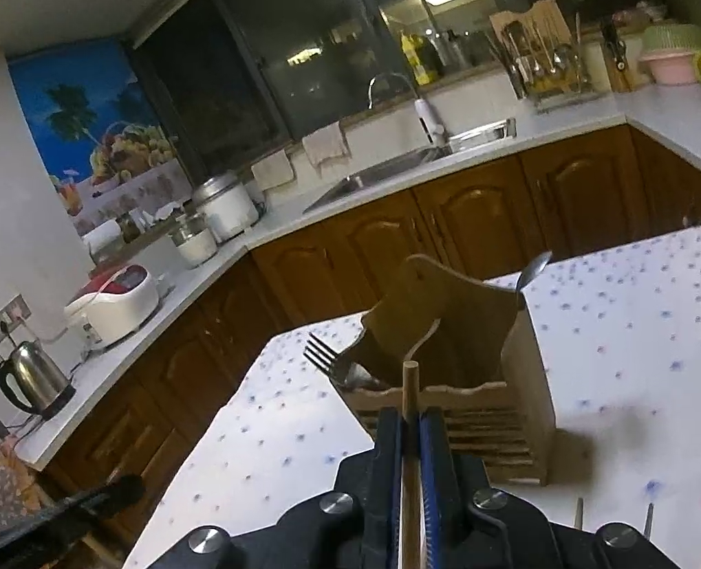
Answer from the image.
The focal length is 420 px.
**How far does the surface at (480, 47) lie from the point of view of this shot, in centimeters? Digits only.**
148.2

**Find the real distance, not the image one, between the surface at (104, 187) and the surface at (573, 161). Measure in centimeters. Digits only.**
198.6

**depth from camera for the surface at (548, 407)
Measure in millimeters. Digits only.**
294

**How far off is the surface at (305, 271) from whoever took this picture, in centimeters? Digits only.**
158.3

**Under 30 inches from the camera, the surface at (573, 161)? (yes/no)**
no

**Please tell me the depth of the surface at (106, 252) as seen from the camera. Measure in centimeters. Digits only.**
161.4

